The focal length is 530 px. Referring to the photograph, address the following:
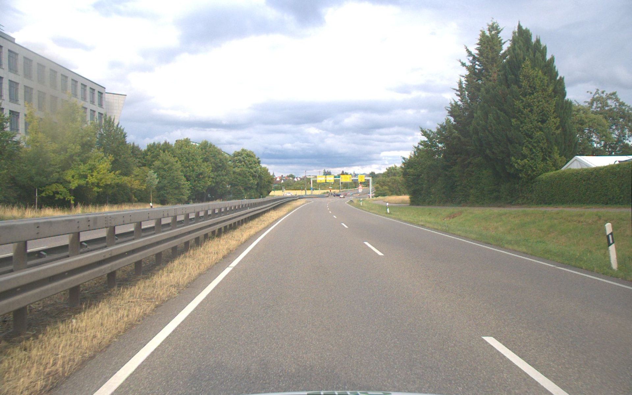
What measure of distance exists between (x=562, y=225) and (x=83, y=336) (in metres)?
19.9

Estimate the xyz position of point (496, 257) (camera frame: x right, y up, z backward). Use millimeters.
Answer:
(4425, -1519, -13432)

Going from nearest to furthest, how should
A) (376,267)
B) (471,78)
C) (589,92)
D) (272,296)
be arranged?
(272,296)
(376,267)
(589,92)
(471,78)

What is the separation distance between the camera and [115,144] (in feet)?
200

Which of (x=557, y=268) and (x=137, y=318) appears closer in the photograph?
(x=137, y=318)

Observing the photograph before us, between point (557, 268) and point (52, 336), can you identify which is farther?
point (557, 268)

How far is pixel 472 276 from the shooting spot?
10.1 m

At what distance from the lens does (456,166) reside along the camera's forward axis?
171ft

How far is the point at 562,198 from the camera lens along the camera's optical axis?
32757mm

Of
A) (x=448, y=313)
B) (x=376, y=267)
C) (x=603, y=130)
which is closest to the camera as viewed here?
(x=448, y=313)

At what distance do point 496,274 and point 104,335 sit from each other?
750 centimetres

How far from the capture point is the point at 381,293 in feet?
27.4

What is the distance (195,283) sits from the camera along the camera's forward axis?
30.1 feet

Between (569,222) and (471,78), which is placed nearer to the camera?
(569,222)

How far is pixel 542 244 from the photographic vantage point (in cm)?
1682

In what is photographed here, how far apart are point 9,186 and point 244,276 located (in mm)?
36141

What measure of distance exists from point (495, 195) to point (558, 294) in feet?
114

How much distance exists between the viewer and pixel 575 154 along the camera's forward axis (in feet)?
125

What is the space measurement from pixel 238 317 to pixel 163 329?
1042 mm

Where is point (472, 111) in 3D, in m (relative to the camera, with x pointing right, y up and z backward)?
(13.59, 7.12, -47.77)

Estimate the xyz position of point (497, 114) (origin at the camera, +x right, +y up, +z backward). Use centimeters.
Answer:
(1240, 534, -3731)

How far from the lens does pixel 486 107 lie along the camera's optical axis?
127 ft

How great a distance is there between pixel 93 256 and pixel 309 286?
3666 millimetres
